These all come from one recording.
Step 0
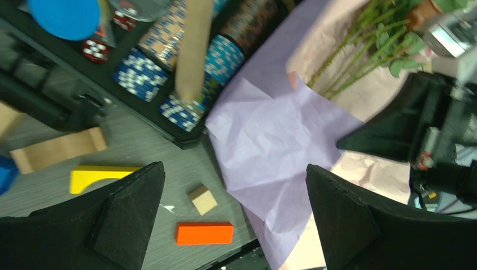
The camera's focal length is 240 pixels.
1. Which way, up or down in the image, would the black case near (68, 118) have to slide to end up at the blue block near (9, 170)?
down
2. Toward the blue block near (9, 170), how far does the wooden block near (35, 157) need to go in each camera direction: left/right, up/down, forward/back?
11 millimeters left, 10 millimeters down, 16 millimeters back
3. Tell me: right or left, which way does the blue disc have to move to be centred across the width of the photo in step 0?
right
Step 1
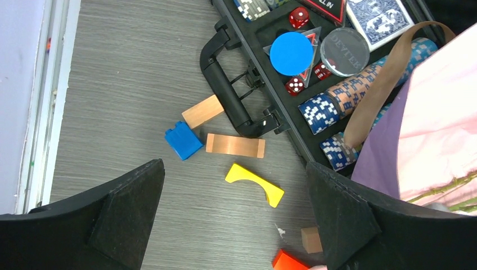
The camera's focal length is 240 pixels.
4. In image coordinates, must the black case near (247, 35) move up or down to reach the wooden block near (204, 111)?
down
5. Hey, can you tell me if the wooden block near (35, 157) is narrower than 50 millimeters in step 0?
yep
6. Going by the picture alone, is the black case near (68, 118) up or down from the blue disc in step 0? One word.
down
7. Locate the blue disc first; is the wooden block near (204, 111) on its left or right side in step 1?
left
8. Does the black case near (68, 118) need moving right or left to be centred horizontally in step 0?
right
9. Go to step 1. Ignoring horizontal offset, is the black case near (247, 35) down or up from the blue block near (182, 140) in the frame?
up
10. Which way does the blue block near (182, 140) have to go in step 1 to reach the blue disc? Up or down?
up
